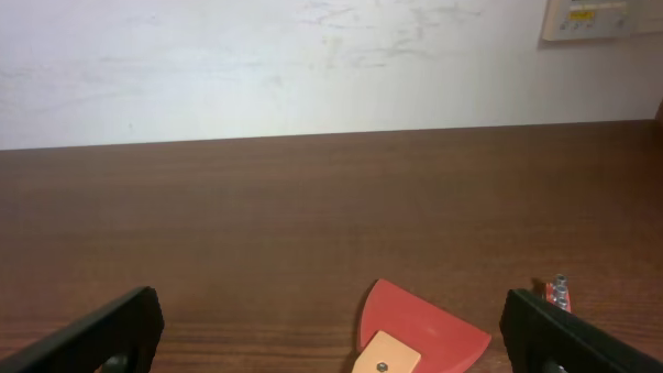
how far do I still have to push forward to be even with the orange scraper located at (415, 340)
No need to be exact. 11 cm forward.
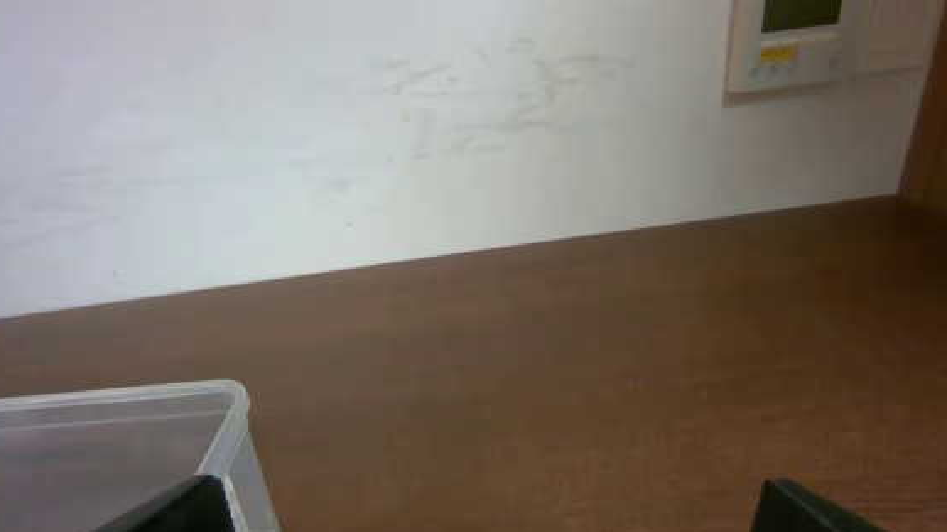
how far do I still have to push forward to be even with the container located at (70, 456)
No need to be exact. 15 cm forward.
